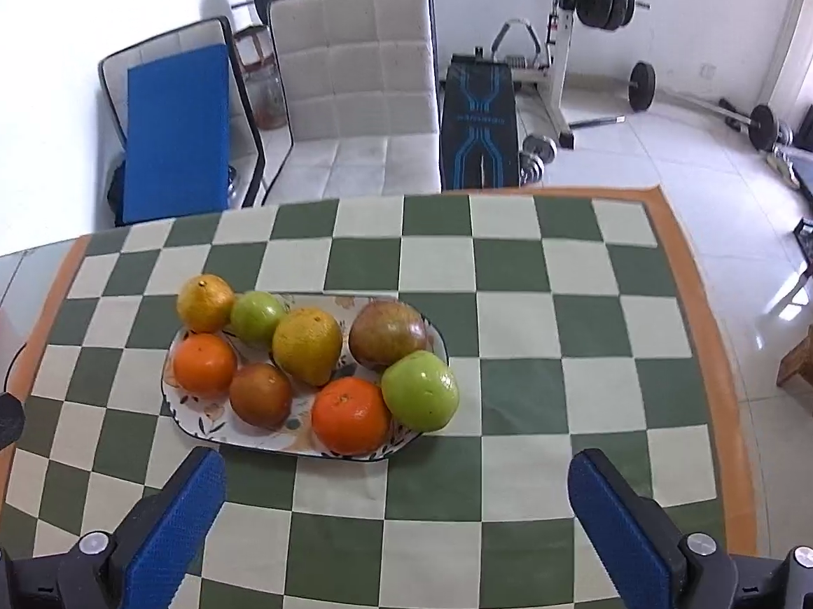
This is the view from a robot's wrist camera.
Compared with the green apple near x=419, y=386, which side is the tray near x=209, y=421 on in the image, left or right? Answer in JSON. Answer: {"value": "left"}
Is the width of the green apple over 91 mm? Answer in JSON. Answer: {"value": false}
